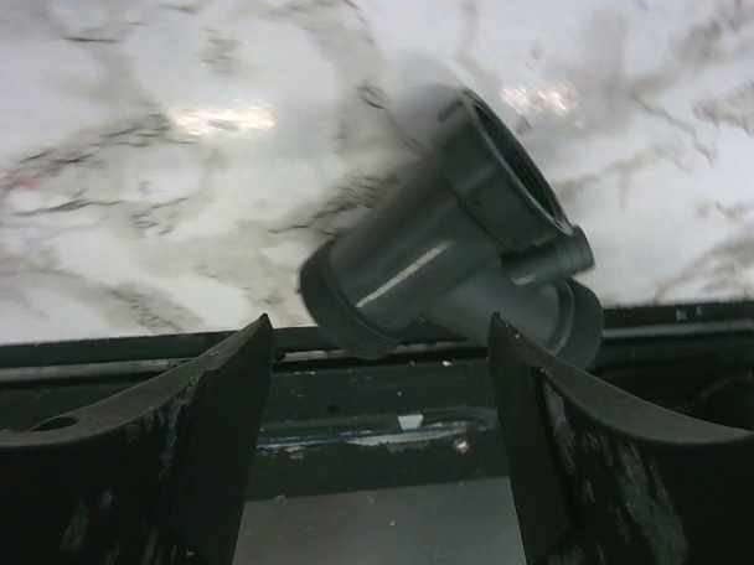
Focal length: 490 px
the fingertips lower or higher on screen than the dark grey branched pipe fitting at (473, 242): lower
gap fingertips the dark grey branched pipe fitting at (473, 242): 0.056 m
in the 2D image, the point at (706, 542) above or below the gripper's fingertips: below
